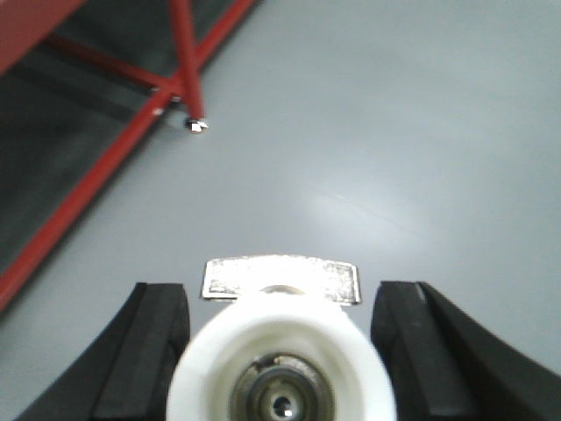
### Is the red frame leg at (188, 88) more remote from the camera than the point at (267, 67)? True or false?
False.

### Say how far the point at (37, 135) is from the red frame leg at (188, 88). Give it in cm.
53

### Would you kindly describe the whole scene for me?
The view looks down on a smooth grey surface, with a red frame standing at the upper left and a dark area behind it. At the bottom, a rounded white part with a round metallic centre sits between two black parts, which are probably the gripper's. A shiny silvery rectangular piece is just above the white part.

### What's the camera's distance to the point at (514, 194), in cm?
141

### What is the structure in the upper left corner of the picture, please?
A red frame made of bars

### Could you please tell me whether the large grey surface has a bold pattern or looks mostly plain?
It looks mostly plain and smooth, with some soft, pale reflections of light.

